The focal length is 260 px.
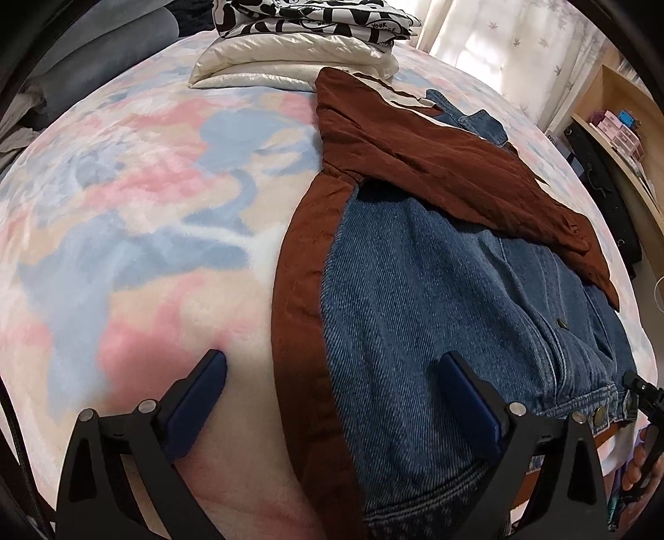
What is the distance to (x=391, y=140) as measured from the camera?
0.196m

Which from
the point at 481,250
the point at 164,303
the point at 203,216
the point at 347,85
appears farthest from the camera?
the point at 347,85

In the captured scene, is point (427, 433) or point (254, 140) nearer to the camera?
point (427, 433)

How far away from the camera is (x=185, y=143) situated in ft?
0.577

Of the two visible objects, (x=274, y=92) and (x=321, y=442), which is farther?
(x=274, y=92)

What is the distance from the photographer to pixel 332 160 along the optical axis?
0.164 m

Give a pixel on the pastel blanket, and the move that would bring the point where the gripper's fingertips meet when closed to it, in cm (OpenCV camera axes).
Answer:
(124, 207), offset (-14.1, -8.6, -0.3)

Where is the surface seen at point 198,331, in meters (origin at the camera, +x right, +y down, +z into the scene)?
(-0.058, 0.022, 0.101)

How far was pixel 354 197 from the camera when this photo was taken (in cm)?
14.6

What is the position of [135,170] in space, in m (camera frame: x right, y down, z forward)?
(-0.159, -0.090, 0.148)

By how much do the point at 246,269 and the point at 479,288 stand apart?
0.130 m

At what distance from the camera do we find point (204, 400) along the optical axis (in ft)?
0.255

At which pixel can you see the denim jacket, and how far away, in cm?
(436,299), 12.9 cm

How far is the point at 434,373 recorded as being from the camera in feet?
0.341

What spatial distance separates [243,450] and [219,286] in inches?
2.96

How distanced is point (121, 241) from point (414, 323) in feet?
0.559

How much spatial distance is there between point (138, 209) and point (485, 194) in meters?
0.266

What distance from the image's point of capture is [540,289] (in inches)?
6.68

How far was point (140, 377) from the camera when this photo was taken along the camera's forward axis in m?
0.082
